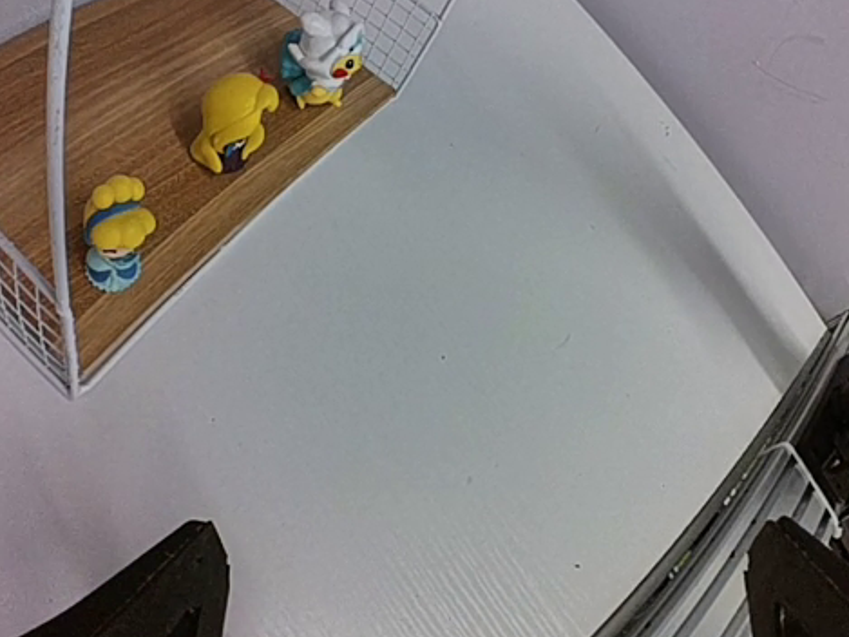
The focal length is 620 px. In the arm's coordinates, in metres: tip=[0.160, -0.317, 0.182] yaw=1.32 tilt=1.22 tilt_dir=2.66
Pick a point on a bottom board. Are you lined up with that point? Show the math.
Bottom board: at (145, 62)
Spot straight below the gripper: (251, 620)
Gap right in the image: about -0.141 m
Gap up in the image: about 0.273 m
Image right, in the arm's axes = (cos(yaw), sin(yaw)) = (cos(1.32), sin(1.32)) = (0.248, 0.969)
Image up, in the arm's axes = (-sin(yaw), cos(yaw)) = (-0.969, 0.248)
Move = gap right * image right + gap up * image up = -0.141 * (0.248, 0.969) + 0.273 * (-0.969, 0.248) = (-0.300, -0.069) m
Goal = tip + move = (0.160, -0.317) + (-0.300, -0.069) = (-0.140, -0.386) m
Distance to move = sqrt((-0.300)^2 + (-0.069)^2) = 0.308 m
Lined up (within 0.02 m)? 0.308 >= 0.02, so no
